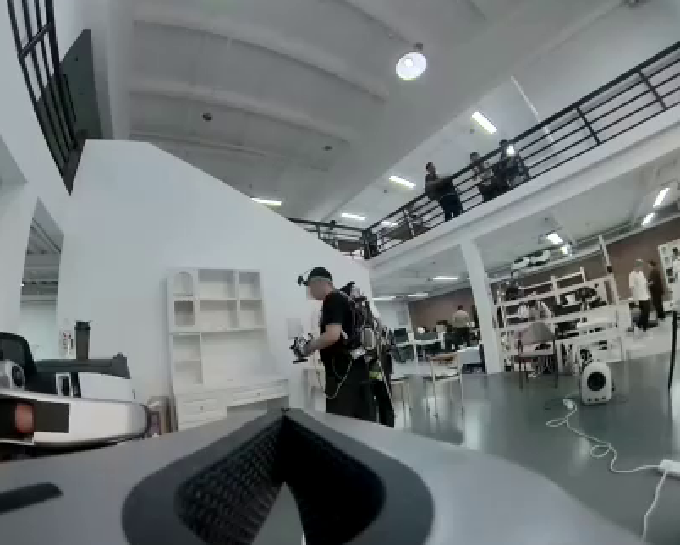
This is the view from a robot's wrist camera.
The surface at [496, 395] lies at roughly 3.35 meters from the camera.
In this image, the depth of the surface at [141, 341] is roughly 2.00 meters.
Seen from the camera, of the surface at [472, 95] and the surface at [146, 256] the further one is the surface at [472, 95].
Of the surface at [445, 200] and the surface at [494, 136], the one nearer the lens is the surface at [445, 200].
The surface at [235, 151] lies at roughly 6.72 meters from the camera.
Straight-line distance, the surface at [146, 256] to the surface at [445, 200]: 5.57 meters.
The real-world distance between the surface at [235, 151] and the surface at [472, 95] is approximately 6.18 meters.
